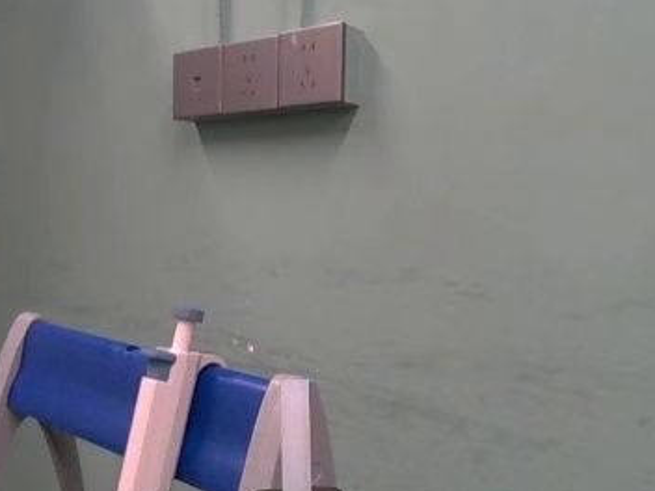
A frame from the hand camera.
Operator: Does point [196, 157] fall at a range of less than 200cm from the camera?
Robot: Yes
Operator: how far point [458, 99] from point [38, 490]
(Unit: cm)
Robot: Roughly 94.0cm.
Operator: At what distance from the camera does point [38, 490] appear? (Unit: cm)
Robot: That's 118.8cm.
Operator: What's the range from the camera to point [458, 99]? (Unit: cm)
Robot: It's roughly 75.4cm from the lens.
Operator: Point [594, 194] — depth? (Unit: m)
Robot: Maybe 0.682m.
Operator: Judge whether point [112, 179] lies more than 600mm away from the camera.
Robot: Yes
